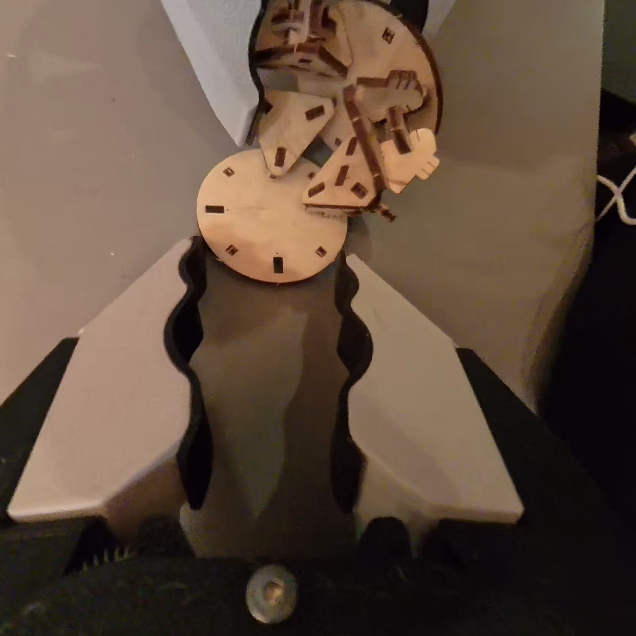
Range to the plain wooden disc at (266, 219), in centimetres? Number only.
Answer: 15
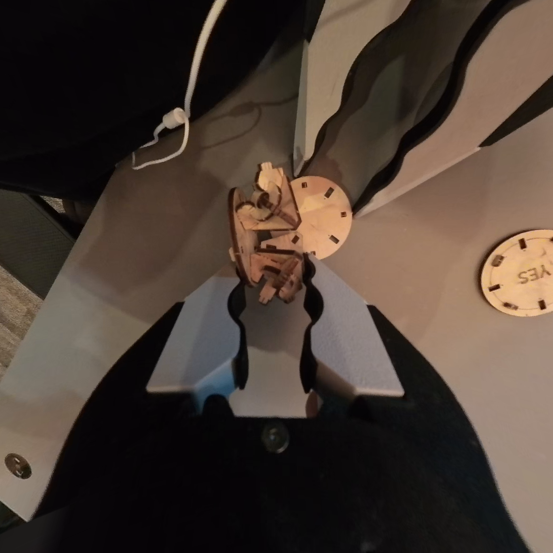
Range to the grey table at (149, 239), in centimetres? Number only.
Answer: 18
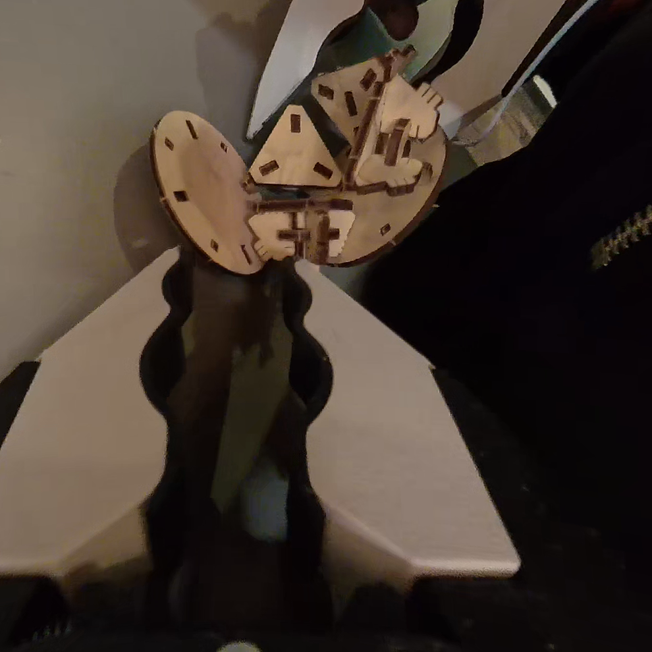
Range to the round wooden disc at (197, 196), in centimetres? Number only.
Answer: 14
